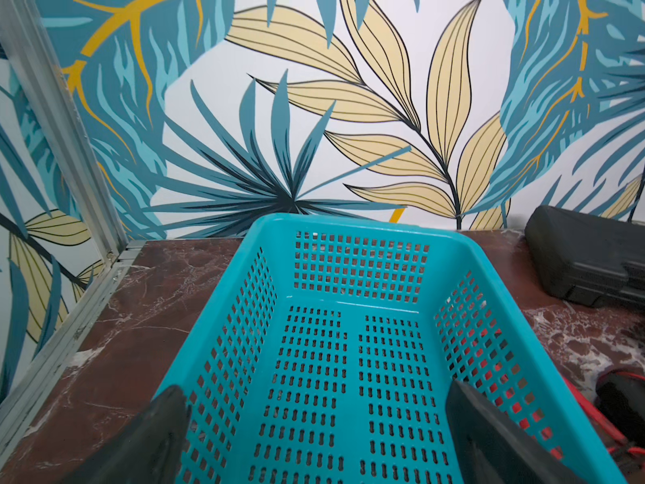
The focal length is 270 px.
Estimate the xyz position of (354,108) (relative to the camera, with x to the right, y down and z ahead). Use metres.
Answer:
(0.050, -0.198, 0.429)

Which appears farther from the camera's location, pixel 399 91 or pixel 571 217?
pixel 571 217

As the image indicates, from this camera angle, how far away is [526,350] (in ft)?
0.682

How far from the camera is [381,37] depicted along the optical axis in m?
0.385

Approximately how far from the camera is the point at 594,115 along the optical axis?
50.1 cm

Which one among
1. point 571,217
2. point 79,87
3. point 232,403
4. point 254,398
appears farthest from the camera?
point 571,217

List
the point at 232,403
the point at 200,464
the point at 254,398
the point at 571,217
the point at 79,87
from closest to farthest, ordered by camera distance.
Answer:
the point at 200,464
the point at 232,403
the point at 254,398
the point at 79,87
the point at 571,217

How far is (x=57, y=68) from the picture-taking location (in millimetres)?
340

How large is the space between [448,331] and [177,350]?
11.98 inches

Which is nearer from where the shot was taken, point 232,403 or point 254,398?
point 232,403

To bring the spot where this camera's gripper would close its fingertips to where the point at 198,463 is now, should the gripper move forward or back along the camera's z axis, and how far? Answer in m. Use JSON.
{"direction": "forward", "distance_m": 0.090}

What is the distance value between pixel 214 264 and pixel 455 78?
0.467m

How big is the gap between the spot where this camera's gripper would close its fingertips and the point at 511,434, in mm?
56

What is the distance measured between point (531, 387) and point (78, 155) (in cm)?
56.6

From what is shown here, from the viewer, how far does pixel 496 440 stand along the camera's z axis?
0.232ft

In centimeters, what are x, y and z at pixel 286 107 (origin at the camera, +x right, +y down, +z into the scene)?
(-5.6, -19.3, 41.1)

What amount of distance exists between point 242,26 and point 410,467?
1.620ft

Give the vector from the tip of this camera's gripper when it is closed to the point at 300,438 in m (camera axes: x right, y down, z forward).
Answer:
(-0.019, 0.115, 0.147)

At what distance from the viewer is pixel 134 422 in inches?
2.86

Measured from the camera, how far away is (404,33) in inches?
15.27

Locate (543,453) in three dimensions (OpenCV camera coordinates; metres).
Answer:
(0.051, 0.046, 0.063)

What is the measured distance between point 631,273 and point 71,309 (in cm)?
80.6

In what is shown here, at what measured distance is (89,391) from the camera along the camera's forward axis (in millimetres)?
262

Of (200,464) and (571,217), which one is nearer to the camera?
(200,464)

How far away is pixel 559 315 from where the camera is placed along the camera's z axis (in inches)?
15.11

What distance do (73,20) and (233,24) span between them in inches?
7.45

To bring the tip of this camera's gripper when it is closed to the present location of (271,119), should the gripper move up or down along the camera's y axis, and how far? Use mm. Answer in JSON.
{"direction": "up", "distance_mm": 227}
